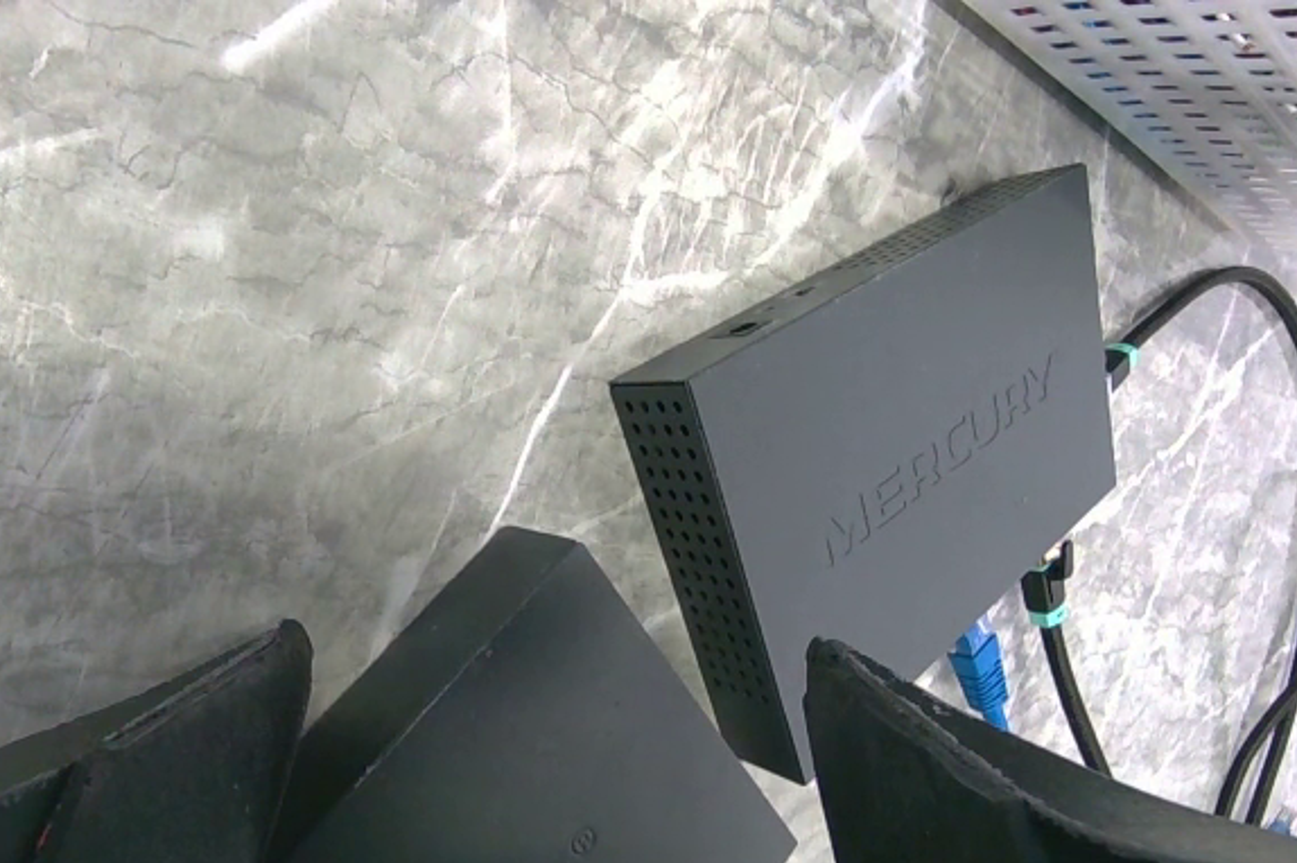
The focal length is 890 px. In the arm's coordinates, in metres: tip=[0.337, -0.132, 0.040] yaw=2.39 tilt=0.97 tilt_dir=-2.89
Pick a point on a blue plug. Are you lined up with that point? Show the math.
Blue plug: at (979, 667)
Going straight down, the gripper lands at: (538, 648)
Gap right in the image ≈ 0.158 m
Gap up in the image ≈ -0.027 m
Image right, in the arm's axes = (cos(yaw), sin(yaw)) = (cos(2.39), sin(2.39)) = (-0.731, 0.683)
Image up, in the arm's axes = (-sin(yaw), cos(yaw)) = (-0.683, -0.731)
Move = gap right * image right + gap up * image up = 0.158 * (-0.731, 0.683) + (-0.027) * (-0.683, -0.731) = (-0.097, 0.128) m
Goal = tip + move = (0.337, -0.132) + (-0.097, 0.128) = (0.240, -0.004) m
Distance to move = sqrt((-0.097)^2 + 0.128^2) = 0.161 m
Lined up (within 0.02 m)? 0.161 >= 0.02, so no
